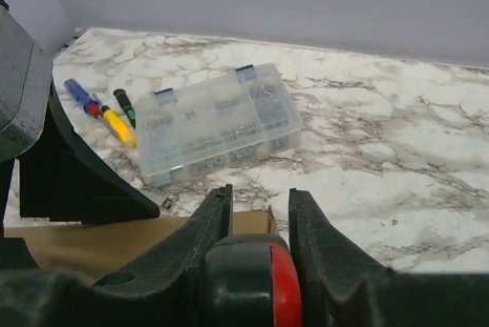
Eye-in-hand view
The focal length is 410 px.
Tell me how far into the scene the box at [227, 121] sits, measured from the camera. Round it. ~52 centimeters
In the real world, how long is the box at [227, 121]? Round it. ~20 centimeters
